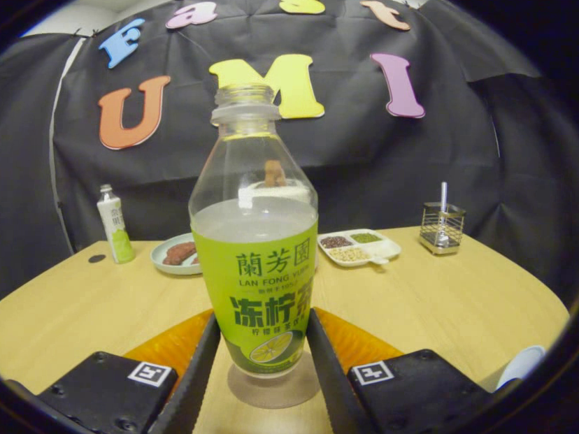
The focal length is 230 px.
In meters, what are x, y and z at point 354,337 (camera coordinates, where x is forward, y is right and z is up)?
(0.098, 0.036, -0.071)

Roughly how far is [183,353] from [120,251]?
0.467 m

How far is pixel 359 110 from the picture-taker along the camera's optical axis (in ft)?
1.906

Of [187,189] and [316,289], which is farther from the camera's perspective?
[187,189]

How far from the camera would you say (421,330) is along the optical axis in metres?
0.202

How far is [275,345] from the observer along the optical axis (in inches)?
4.07

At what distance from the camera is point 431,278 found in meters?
0.312

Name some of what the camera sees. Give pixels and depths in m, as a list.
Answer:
- wooden table (440, 302): 0.245 m
- uncapped juice bottle (254, 247): 0.081 m
- orange coaster (168, 348): 0.078 m

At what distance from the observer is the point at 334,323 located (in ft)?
0.380

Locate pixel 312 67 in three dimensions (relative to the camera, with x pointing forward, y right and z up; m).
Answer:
(0.543, 0.087, 0.531)

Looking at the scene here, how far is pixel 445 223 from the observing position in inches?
15.28

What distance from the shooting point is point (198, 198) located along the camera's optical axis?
0.297ft

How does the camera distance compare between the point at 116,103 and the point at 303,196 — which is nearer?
the point at 303,196

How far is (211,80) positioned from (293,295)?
2.414ft

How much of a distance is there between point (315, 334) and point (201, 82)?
764 millimetres

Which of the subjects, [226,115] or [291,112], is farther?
[291,112]

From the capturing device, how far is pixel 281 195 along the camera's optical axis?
0.294ft

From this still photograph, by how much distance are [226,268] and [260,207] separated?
31 mm
